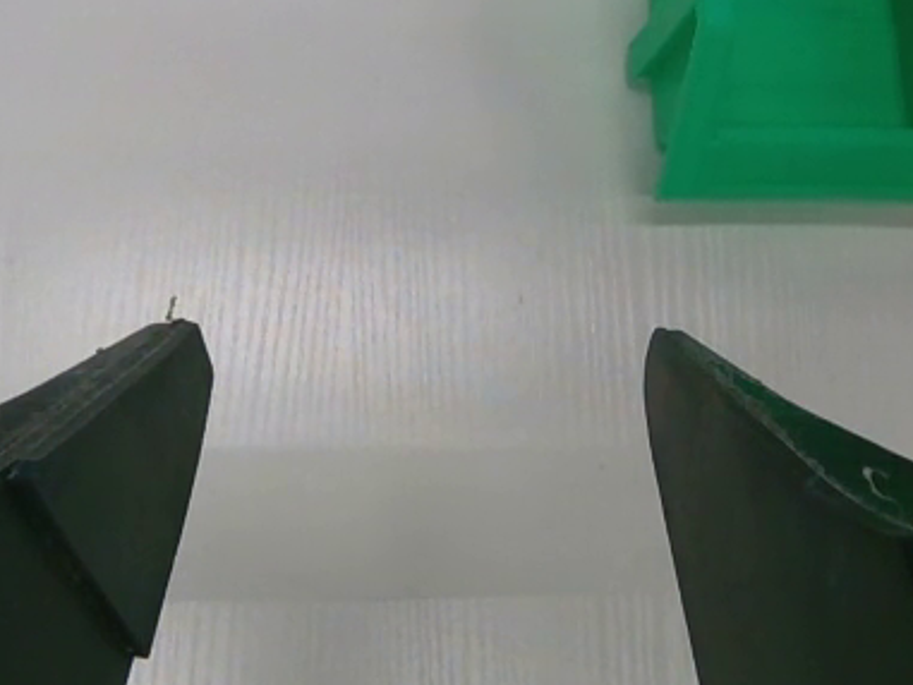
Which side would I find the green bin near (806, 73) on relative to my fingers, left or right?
right
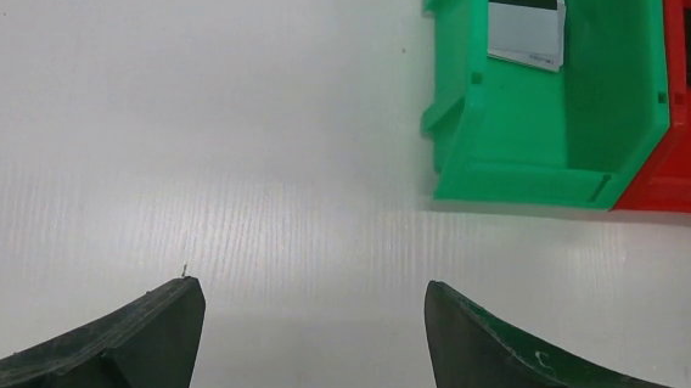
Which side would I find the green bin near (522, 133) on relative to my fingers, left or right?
right
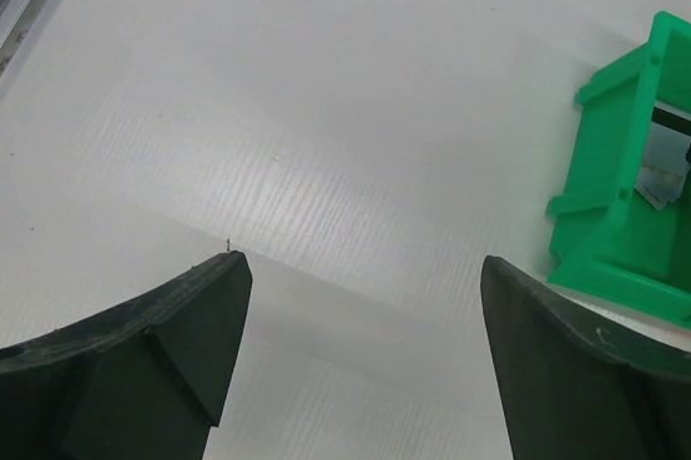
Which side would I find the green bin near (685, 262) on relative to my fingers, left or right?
right
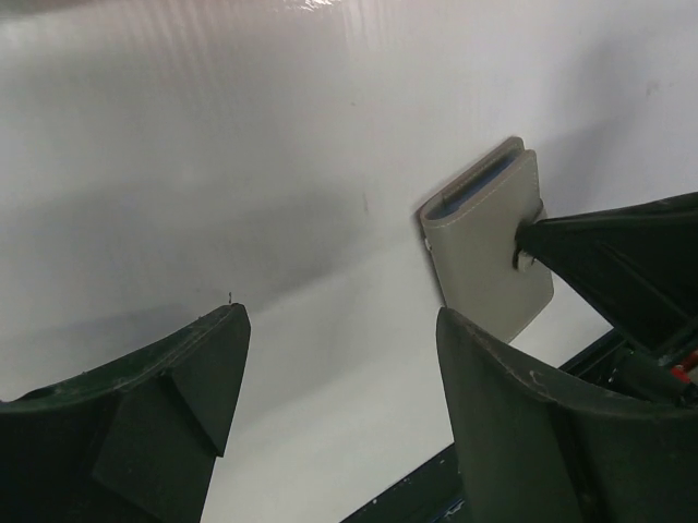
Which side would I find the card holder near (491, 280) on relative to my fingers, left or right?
right
